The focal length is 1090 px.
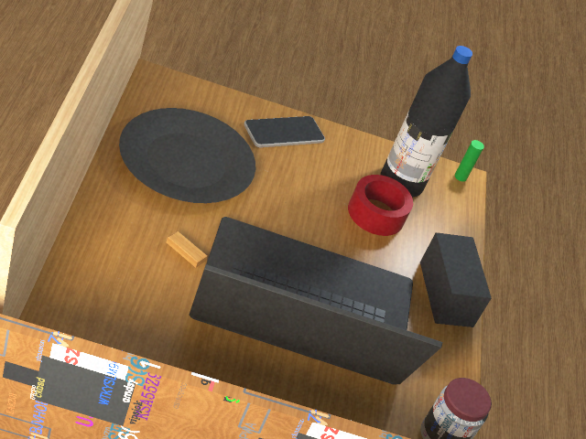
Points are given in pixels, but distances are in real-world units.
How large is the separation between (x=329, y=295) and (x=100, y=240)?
381 mm

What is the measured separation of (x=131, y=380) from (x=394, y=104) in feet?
7.881

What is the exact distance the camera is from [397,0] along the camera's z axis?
4095 mm

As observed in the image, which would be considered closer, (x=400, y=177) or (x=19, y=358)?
(x=19, y=358)

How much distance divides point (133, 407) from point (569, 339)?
1.941m

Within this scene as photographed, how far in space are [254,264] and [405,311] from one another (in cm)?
26.3

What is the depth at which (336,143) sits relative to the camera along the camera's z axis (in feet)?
6.884

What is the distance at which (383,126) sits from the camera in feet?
11.532

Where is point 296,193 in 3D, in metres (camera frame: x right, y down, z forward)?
(0.006, -0.047, 1.964)

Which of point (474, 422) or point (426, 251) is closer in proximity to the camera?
point (474, 422)

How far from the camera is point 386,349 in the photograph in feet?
5.184

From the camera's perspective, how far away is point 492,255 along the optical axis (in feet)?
10.561

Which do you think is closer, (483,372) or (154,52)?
(483,372)

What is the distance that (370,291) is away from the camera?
5.986ft

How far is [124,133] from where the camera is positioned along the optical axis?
192.1 cm

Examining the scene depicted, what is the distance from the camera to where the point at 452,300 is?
1.791 metres

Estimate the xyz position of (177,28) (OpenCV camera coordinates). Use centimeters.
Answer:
(-37.9, -62.5, 357.6)
